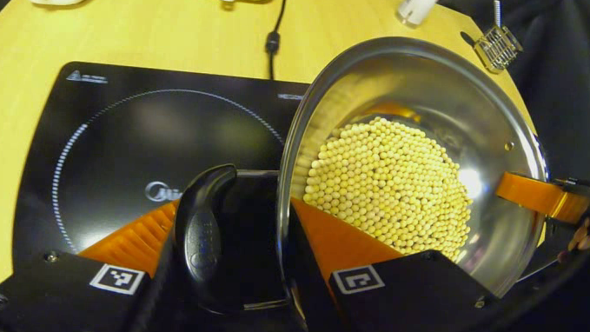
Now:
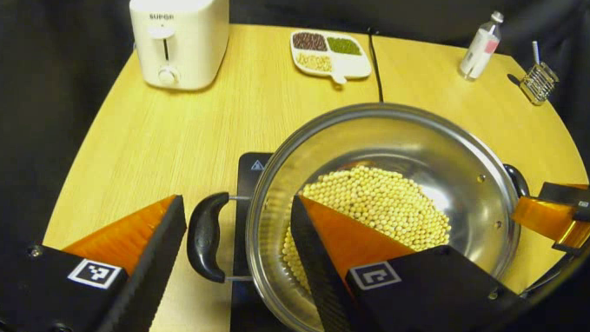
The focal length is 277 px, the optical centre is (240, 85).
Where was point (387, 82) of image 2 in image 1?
[293, 8]
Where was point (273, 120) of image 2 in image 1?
[136, 34]
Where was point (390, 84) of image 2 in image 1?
[297, 11]
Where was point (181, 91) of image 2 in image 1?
[55, 7]
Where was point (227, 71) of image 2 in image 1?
out of view
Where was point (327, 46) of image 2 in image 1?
out of view
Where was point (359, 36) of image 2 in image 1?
out of view
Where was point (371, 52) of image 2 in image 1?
out of view
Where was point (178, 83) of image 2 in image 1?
out of view
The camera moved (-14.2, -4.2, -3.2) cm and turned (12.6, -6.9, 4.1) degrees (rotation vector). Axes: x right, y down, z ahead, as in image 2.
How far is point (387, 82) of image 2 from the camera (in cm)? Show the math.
Same point in image 1: (293, 8)
Lens distortion: too large to triangulate
Estimated depth ≈ 46.5 cm
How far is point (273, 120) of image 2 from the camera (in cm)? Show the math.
Same point in image 1: (136, 34)
Lens distortion: too large to triangulate
Estimated depth ≈ 37.9 cm
